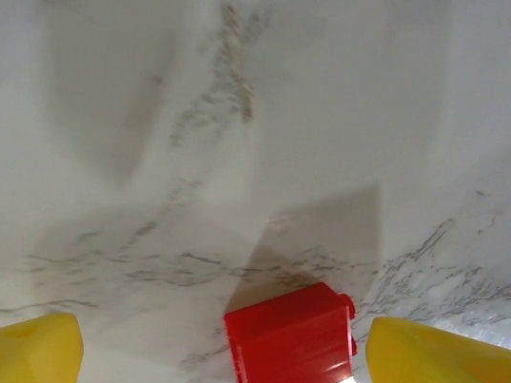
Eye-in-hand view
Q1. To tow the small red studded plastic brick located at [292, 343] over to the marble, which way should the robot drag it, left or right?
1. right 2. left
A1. 2. left

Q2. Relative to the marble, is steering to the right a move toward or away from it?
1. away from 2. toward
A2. 1. away from

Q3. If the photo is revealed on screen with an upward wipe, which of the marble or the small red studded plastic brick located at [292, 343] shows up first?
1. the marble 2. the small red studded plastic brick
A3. 2. the small red studded plastic brick

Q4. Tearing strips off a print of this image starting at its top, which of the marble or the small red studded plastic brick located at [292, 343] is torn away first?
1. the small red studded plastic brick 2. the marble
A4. 2. the marble

